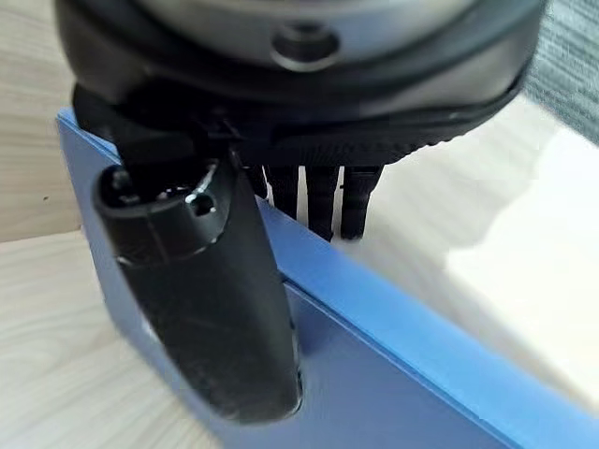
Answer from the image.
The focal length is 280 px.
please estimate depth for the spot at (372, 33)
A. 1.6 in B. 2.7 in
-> A
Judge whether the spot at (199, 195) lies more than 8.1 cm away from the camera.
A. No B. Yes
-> A
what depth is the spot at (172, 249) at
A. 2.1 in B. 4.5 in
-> A
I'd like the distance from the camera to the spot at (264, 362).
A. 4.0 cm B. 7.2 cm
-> B
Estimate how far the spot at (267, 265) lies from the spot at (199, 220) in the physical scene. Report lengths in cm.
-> 2.2 cm
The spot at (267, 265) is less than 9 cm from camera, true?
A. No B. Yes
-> B
